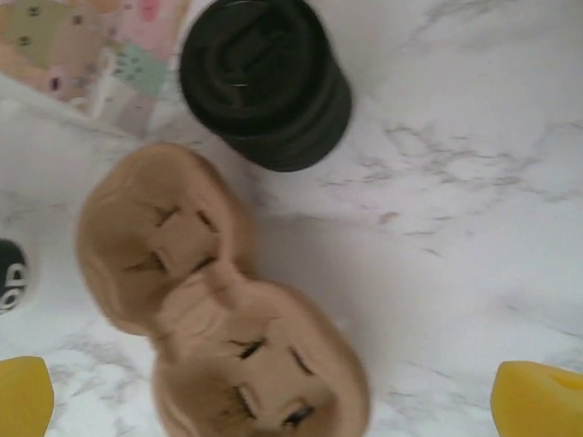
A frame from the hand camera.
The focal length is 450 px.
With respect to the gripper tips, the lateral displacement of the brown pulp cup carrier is 3.3 centimetres to the left.
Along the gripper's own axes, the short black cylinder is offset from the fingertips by 0.6 centimetres to the left, 3.7 centimetres up and 17.5 centimetres forward.
